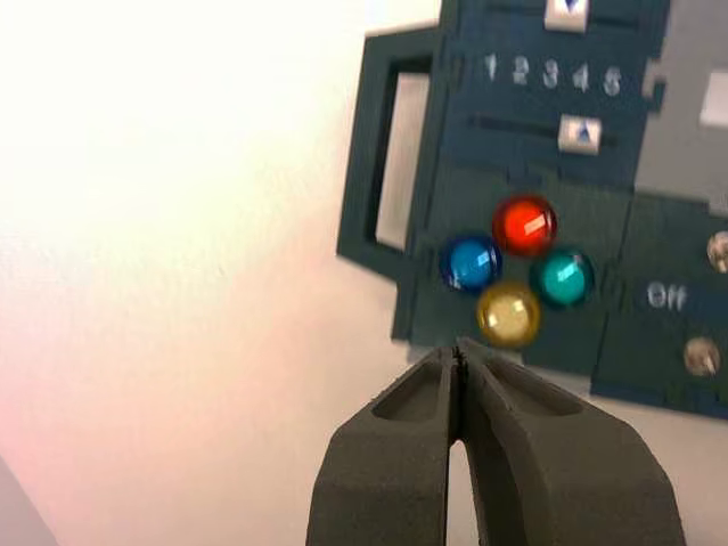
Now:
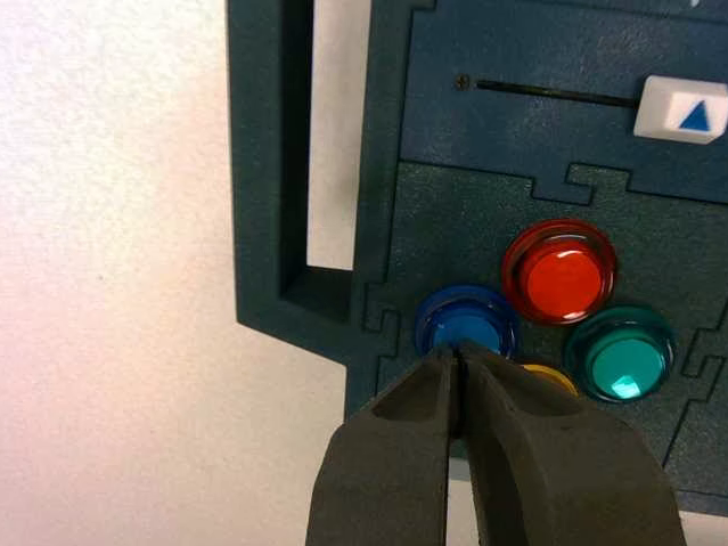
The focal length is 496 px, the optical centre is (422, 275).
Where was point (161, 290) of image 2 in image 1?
[263, 279]
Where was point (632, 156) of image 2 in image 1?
[560, 160]
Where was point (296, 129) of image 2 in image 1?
[384, 147]
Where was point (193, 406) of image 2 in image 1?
[267, 374]
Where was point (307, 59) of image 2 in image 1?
[392, 114]
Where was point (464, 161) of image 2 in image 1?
[472, 161]
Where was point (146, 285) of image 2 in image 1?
[253, 275]
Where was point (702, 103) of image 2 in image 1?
[588, 127]
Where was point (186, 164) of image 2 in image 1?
[297, 192]
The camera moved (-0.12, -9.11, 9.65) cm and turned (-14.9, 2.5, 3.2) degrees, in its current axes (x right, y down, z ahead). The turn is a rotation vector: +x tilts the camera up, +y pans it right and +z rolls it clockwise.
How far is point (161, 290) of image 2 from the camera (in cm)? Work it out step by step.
Same point in image 1: (263, 279)
Lens distortion: small
Without the rotation = (263, 279) rotated by (14.9, -2.5, -3.2) degrees = (230, 156)
Parallax in y = 156 - 290 = -134 px
Pixels from centre = 156 - 275 = -119 px
Depth = (focal length * move down - pixels from centre * move ahead) / parallax = (496 * (-9.11) - (-119) * 9.65) / (-134) = (-4518.56 - (-1148.35)) / (-134) = -3370.21 / (-134) = 25.2 cm
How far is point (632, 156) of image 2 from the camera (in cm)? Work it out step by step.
Same point in image 1: (560, 160)
Lens distortion: small
Without the rotation = (560, 160) rotated by (14.9, -2.5, -3.2) degrees = (539, 6)
Parallax in y = 6 - 156 = -150 px
Pixels from centre = 6 - 275 = -269 px
Depth = (focal length * move down - pixels from centre * move ahead) / parallax = (496 * (-9.11) - (-269) * 9.65) / (-150) = (-4518.56 - (-2595.85)) / (-150) = -1922.71 / (-150) = 12.8 cm
